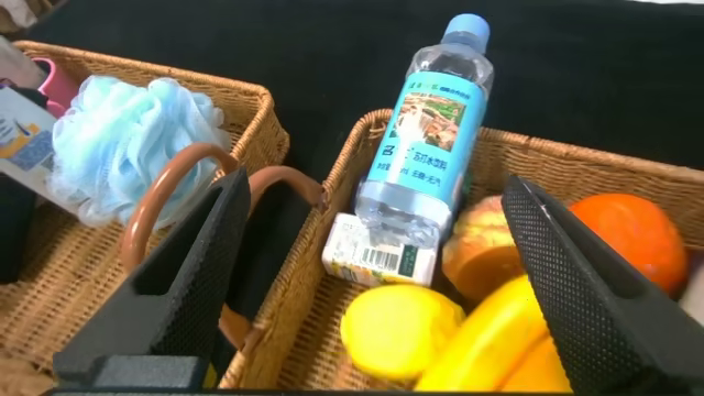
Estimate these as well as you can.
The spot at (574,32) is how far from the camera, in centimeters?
41.2 centimeters
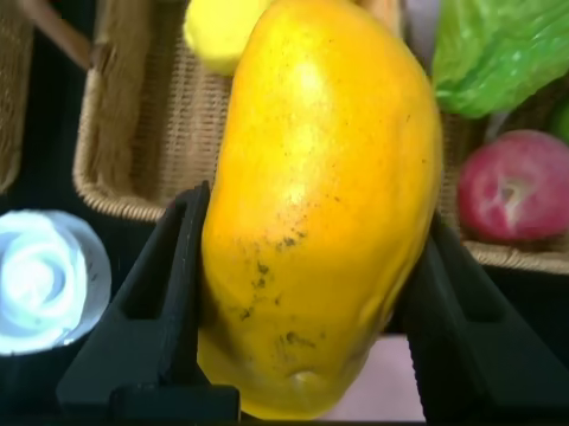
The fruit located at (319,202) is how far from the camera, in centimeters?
8.4 centimeters
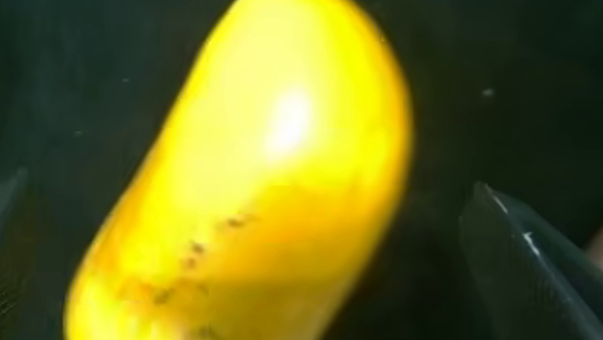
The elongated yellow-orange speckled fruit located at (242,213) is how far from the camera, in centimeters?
11.4 centimeters
